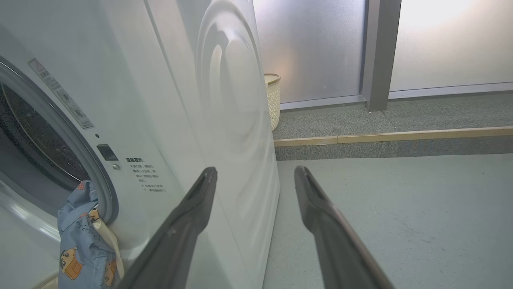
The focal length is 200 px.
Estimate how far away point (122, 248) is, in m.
0.387
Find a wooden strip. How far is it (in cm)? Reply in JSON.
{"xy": [321, 141], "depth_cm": 91.7}
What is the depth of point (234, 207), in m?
0.367
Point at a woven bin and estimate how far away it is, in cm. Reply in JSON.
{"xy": [271, 77], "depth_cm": 91.1}
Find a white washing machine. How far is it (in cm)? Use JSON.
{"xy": [134, 101], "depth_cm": 18.0}
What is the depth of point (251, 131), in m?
0.465
